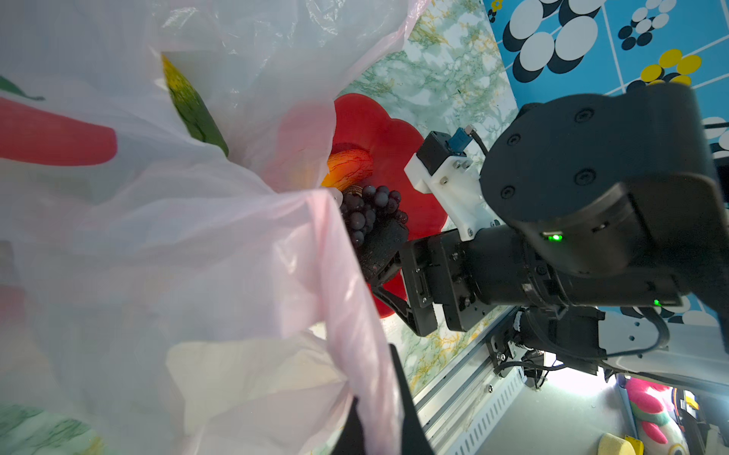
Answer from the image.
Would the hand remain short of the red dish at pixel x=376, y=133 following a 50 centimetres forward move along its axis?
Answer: no
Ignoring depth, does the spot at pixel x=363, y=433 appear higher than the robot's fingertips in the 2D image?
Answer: no
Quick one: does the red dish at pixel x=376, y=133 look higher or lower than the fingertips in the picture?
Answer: higher
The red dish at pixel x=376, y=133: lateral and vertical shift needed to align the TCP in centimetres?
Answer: left 0.0; up 2.1
